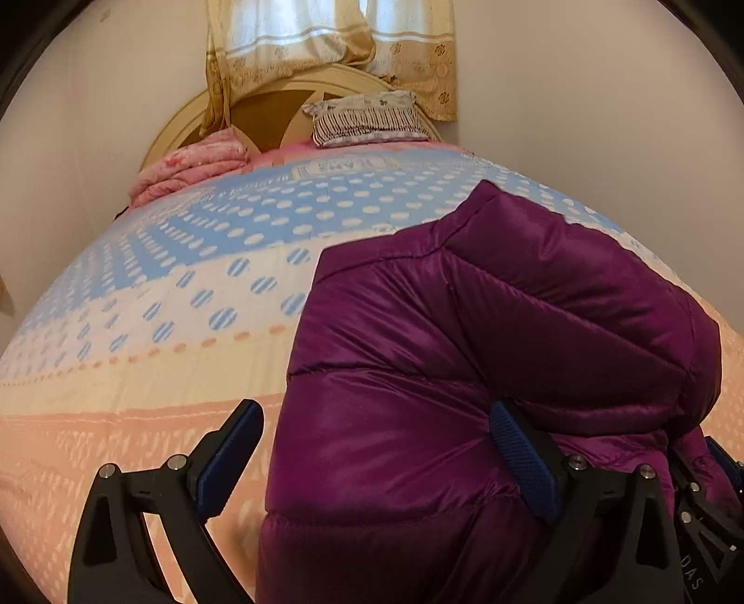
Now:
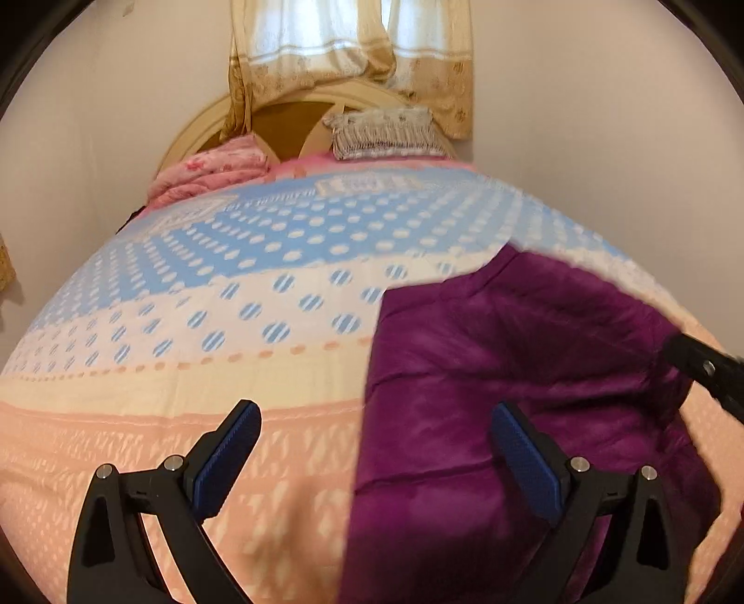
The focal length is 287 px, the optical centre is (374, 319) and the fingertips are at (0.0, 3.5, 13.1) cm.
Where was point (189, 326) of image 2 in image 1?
[144, 319]
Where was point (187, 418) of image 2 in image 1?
[129, 414]
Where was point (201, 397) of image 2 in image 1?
[145, 390]
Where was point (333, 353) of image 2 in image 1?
[278, 338]
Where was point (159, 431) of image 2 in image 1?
[106, 428]
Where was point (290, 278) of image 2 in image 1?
[246, 261]
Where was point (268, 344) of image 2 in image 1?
[213, 331]
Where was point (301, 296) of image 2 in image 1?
[254, 279]
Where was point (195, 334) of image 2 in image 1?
[148, 326]
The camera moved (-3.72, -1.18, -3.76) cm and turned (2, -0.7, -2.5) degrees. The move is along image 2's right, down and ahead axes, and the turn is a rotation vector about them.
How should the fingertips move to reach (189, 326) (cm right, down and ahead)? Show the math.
Same point in image 1: (144, 319)
Lens distortion: too large to triangulate
Estimated depth ≈ 28.3 cm
Right of the camera ≈ -21.5 cm
Down from the camera ≈ 0.9 cm
From the fingertips = (right, down, depth) - fingertips = (-21.5, 0.9, 28.3) - (0.0, 3.5, 13.1) = (-21.5, -2.6, 15.2) cm
Between the fingers? no
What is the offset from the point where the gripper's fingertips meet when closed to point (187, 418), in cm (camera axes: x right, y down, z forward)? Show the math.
Same point in image 1: (129, 414)
Lens distortion: too large to triangulate
Estimated depth ≈ 19.4 cm
Right of the camera ≈ -15.9 cm
Down from the camera ≈ 8.5 cm
From the fingertips = (right, down, depth) - fingertips = (-15.9, 8.5, 19.4) - (0.0, 3.5, 13.1) = (-15.9, 5.0, 6.3) cm
Between the fingers? no
